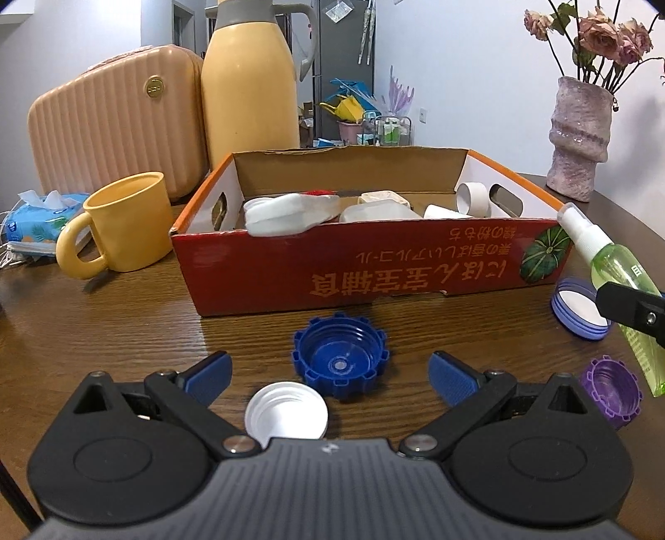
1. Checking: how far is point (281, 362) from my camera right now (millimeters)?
187 millimeters
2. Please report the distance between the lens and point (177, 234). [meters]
0.180 meters
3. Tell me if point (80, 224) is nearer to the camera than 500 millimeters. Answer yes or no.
yes
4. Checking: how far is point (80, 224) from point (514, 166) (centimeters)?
120.9 centimeters
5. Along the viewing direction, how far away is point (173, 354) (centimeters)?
18.9 centimeters
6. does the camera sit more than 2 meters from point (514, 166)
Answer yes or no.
no
